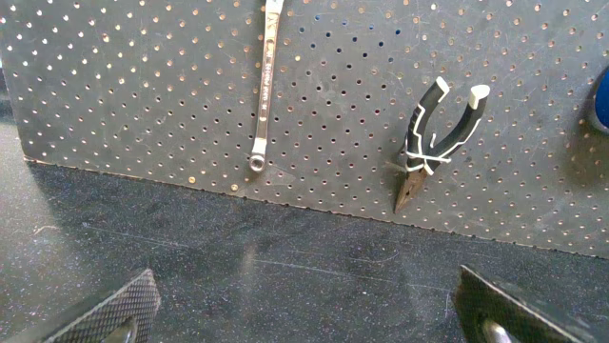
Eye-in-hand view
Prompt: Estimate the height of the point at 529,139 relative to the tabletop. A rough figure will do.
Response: 13 cm

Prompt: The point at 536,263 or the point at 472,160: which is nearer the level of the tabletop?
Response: the point at 536,263

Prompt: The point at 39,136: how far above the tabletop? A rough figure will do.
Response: 3 cm

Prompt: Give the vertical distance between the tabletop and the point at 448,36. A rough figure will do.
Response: 21 cm

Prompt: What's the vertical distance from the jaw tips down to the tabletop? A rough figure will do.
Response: 15 cm

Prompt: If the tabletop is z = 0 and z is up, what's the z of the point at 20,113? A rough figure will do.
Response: 6 cm

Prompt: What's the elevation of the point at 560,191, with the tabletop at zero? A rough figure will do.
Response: 8 cm

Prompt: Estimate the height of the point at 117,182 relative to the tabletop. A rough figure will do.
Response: 0 cm

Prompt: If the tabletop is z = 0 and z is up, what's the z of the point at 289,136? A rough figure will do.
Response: 9 cm

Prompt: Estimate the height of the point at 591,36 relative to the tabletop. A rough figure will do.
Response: 23 cm

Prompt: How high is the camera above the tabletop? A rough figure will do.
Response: 23 cm

